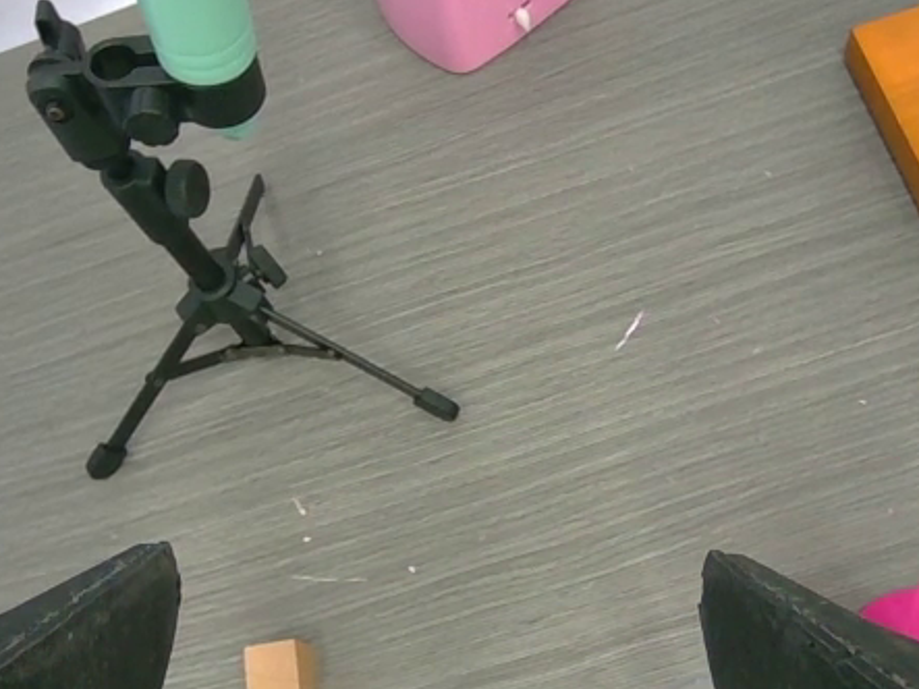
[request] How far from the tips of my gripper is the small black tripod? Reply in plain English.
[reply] Measured at the fingertips, my distance to the small black tripod is 22.3 cm.
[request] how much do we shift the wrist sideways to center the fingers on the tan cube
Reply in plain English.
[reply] I need to move sideways to line up with the tan cube, and the move is 7.3 cm left.
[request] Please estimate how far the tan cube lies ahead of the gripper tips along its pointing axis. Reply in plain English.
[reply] Looking down the gripper's axis, the fingertips are behind the tan cube by 10.6 cm.
